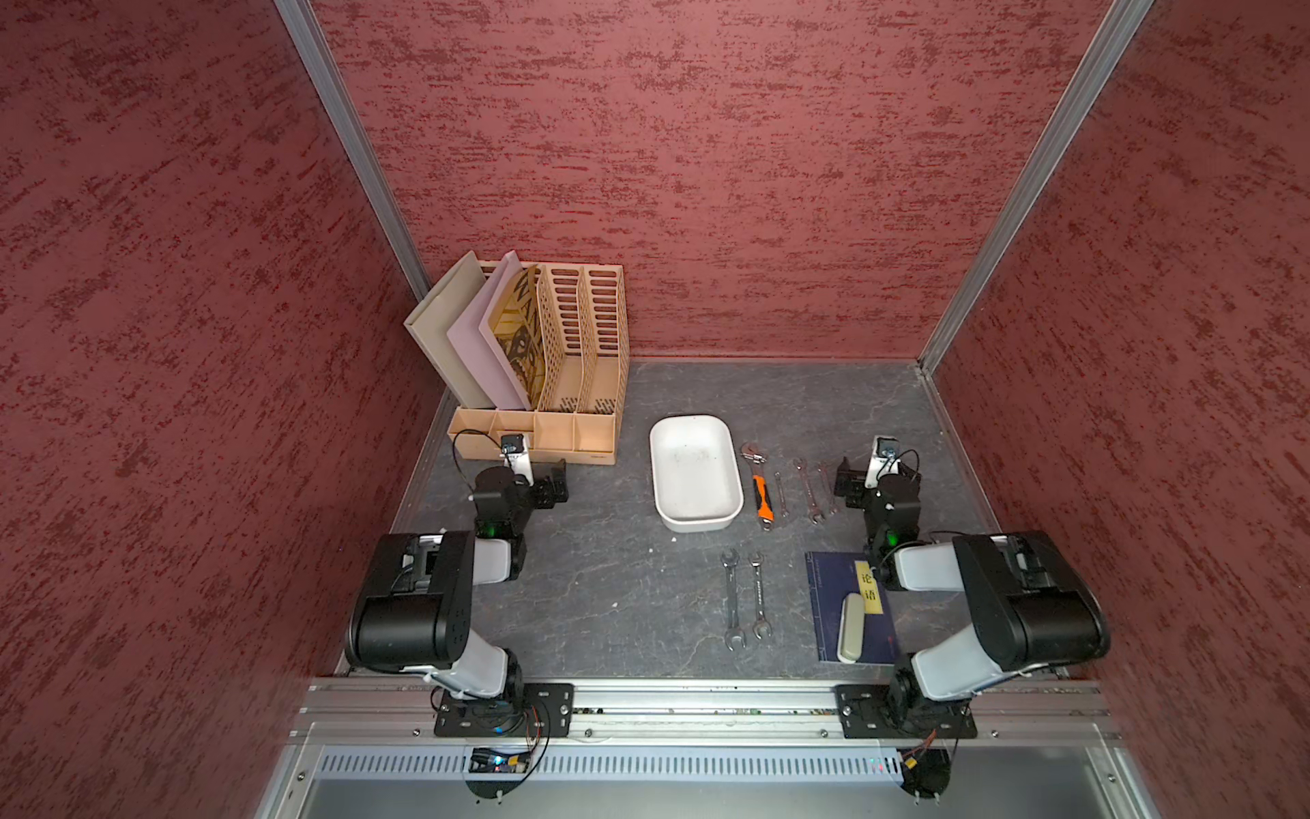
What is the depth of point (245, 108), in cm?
65.1
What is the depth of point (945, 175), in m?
0.91
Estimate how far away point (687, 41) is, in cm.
74.4
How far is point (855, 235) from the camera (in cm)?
100.7
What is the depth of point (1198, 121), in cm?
63.4
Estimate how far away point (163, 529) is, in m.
0.55
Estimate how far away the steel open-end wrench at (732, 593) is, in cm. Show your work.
True size ~ 15.0 cm
Edges: (730, 548), (734, 638)
Size in the image = sqrt((734 - 730)**2 + (638 - 548)**2) = 90 px
Focal length ~ 490 px
Depth = focal length * true size / size in the image = 490 * 15.0 / 90 = 81.7 cm
